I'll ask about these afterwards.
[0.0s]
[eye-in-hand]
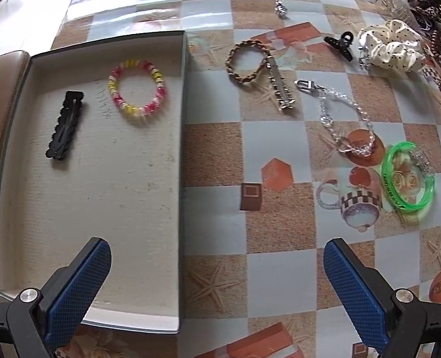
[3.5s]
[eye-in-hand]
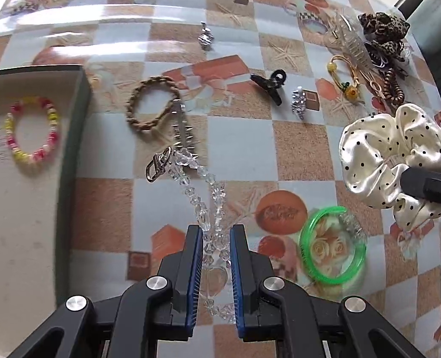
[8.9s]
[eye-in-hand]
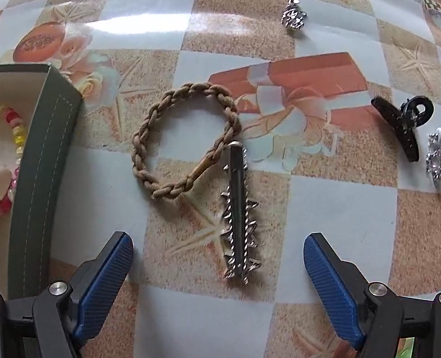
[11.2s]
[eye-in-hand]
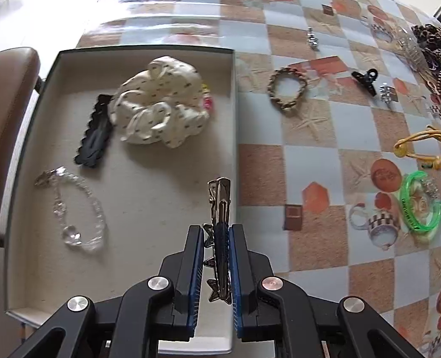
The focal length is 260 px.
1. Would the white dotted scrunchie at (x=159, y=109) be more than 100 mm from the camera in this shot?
Yes
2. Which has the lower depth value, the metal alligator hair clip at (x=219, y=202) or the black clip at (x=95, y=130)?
The metal alligator hair clip
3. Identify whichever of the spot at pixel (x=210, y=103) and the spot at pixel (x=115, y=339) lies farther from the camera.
The spot at pixel (x=210, y=103)
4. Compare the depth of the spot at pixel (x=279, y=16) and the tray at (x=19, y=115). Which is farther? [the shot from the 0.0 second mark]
The spot at pixel (x=279, y=16)
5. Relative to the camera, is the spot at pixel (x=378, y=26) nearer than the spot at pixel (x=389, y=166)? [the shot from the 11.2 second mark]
No
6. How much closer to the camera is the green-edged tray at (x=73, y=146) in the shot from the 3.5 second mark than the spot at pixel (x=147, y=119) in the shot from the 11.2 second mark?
31 mm
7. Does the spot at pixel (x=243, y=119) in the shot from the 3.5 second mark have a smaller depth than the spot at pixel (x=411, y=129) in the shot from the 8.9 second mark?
No
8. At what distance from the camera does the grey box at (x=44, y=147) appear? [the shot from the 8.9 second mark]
106 mm
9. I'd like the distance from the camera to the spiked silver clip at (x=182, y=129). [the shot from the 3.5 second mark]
232 mm
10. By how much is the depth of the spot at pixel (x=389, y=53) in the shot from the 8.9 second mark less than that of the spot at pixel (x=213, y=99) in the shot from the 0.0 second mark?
125 mm
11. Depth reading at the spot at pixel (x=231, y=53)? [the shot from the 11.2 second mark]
260 mm
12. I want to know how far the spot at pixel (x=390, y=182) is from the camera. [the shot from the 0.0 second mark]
229 mm
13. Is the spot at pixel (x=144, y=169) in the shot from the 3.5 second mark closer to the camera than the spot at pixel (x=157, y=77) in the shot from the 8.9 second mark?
No
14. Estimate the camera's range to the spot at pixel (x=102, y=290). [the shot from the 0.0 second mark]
223 mm
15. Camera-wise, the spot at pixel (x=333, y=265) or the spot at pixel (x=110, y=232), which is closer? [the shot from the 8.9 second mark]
The spot at pixel (x=333, y=265)
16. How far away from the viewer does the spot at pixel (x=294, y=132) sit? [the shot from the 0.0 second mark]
254 mm
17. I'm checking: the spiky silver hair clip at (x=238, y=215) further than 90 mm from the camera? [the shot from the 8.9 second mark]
Yes
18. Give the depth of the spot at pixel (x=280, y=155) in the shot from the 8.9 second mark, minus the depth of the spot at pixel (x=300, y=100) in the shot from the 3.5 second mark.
-141 mm
